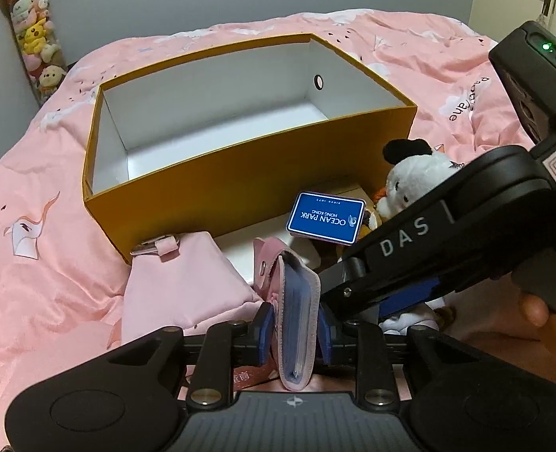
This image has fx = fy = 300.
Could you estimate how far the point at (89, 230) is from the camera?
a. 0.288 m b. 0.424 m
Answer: a.
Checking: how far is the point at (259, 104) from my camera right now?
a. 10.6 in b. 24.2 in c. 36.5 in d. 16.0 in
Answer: d.
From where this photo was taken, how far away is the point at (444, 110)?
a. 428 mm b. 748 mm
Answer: a.
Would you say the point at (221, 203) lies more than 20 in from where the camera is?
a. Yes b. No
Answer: b.
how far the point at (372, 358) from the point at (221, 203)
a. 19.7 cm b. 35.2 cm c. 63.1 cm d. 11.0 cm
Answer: a.
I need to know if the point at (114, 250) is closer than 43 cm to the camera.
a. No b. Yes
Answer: b.
